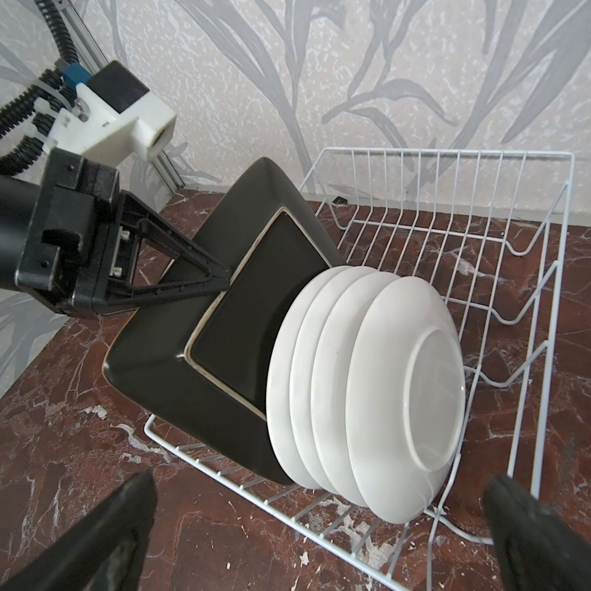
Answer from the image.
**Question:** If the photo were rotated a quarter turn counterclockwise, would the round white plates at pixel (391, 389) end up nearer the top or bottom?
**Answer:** top

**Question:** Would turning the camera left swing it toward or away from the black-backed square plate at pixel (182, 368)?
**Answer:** toward

